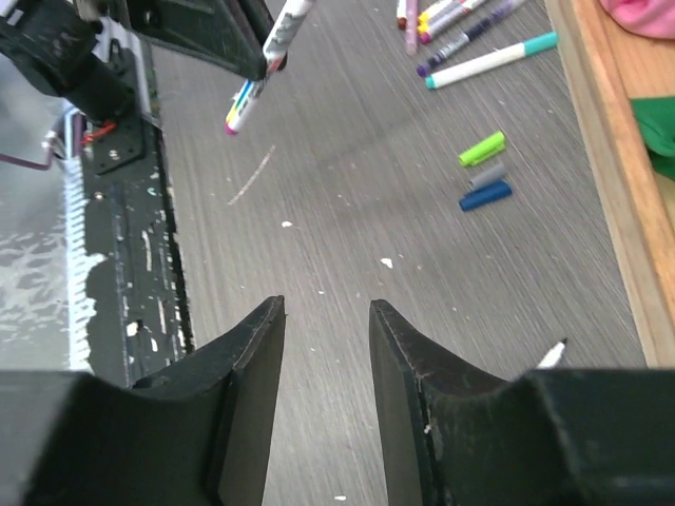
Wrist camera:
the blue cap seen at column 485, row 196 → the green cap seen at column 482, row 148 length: 0.047 meters
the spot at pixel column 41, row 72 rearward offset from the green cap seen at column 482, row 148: 0.064 meters
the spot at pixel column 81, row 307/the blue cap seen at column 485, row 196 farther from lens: the spot at pixel column 81, row 307
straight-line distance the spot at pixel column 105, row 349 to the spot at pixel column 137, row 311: 0.047 meters
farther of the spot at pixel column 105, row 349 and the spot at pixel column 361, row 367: the spot at pixel column 105, row 349
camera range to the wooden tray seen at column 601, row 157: 0.312 meters
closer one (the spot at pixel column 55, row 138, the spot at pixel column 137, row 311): the spot at pixel column 137, row 311
